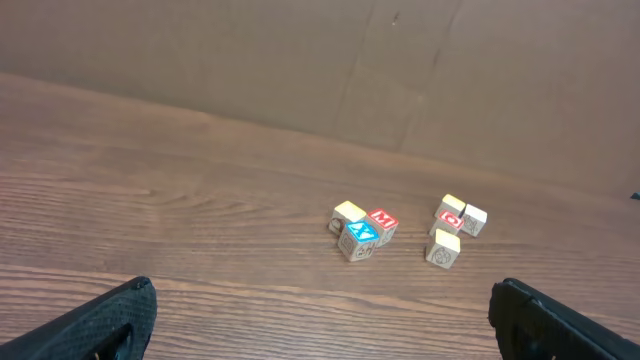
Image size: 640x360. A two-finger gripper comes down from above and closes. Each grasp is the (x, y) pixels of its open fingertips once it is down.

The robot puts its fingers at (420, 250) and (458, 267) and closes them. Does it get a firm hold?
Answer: Yes

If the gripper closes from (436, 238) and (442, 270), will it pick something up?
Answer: Yes

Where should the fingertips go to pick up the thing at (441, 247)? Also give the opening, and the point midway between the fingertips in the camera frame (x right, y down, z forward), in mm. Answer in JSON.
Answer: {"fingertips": [[418, 244], [460, 261]], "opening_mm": 53, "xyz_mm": [143, 88, 395]}

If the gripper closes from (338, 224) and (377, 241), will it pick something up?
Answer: No

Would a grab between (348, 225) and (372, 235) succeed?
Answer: No

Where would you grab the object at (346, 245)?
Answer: [[323, 218], [393, 247]]

